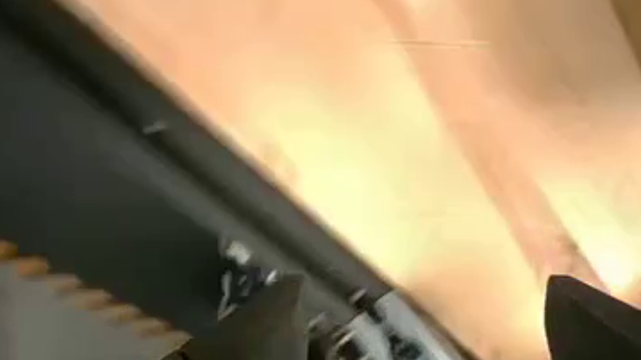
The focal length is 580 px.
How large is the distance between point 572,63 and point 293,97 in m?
0.076

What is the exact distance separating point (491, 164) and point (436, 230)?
0.026 meters

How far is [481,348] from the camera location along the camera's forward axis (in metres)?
0.203

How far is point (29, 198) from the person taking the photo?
0.463ft

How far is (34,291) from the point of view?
0.154 meters

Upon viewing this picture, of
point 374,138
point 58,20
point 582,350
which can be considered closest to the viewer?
point 582,350

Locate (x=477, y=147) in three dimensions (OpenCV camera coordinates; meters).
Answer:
(0.044, -0.009, 0.159)

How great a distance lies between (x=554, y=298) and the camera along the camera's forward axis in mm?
100

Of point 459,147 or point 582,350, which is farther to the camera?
point 459,147

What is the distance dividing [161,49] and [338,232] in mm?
67

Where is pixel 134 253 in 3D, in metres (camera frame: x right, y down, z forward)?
(-0.047, 0.019, 0.154)

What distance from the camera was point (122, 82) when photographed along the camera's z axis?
0.132m

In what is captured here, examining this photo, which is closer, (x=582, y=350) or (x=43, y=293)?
(x=582, y=350)

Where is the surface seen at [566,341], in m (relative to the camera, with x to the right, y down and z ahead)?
(0.042, 0.027, 0.093)

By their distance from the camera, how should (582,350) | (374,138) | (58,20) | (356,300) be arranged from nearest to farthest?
1. (582,350)
2. (58,20)
3. (374,138)
4. (356,300)

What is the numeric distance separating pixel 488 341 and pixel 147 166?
13.2cm

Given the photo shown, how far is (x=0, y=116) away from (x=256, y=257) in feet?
0.223

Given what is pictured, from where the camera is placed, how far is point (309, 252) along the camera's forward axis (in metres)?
0.165

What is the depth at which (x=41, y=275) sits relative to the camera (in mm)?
152

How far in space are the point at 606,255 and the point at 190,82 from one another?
15.0cm

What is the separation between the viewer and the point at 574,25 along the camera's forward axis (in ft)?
0.482

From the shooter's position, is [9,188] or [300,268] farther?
[300,268]

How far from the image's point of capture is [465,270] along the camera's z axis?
18.2 cm
